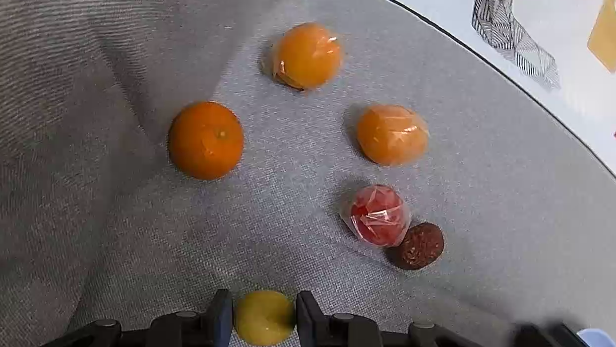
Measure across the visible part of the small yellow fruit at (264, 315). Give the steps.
Real size ≈ 2.3 cm
Edge pixels: (264, 290), (264, 346)
Apparent size = 346 − 290 = 56 px
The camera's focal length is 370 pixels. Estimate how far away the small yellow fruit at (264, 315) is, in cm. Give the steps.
Distance from the camera = focal length × real size / apparent size = 370 × 2.3 / 56 = 15.2 cm
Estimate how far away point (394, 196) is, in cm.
17.7
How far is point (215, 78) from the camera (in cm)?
19.2
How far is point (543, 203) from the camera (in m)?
0.23
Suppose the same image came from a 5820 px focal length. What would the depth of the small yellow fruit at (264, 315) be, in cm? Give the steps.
Distance from the camera = focal length × real size / apparent size = 5820 × 2.3 / 56 = 239.0 cm
